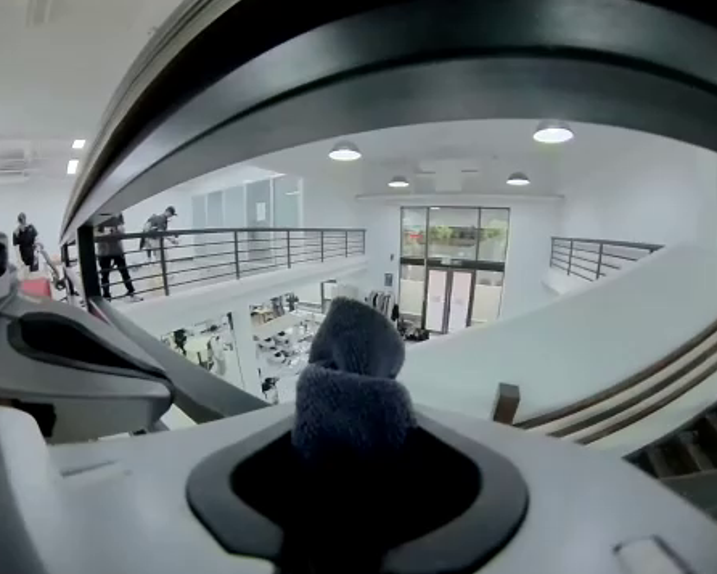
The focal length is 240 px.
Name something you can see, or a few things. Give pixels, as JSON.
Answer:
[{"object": "cloth", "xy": [352, 360]}]

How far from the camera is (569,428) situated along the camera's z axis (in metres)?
1.181

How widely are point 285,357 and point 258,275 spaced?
2048 millimetres

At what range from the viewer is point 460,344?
1.512m

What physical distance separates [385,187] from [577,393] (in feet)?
22.978

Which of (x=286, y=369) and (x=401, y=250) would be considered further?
(x=401, y=250)

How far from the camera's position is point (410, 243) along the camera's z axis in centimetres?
779.6

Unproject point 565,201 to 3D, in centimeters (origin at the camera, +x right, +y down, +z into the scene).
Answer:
(530.0, -219.2, 490.0)

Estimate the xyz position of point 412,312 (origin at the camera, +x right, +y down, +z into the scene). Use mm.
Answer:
(1865, 894, 8258)

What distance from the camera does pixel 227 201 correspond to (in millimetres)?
6388

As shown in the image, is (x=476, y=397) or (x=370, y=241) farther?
(x=370, y=241)

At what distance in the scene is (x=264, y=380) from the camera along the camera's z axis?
475.5cm

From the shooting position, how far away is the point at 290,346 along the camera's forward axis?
17.306 feet

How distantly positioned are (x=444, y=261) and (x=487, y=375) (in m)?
6.447

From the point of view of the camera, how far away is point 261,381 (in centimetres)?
460.4

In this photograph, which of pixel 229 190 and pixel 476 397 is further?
pixel 229 190

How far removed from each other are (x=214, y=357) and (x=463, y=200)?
332.94 inches

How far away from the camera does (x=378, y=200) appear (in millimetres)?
7663
